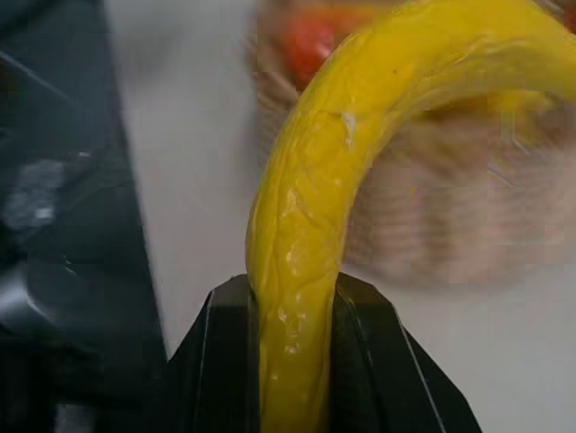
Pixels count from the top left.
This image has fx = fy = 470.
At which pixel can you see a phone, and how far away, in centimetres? not in view
depth of the banana seen at (353, 172)
Give it in centimetres. Just the number. 8.4
Let me know the depth of the spot at (328, 193). Give it in centimetres. Just the number. 8.0
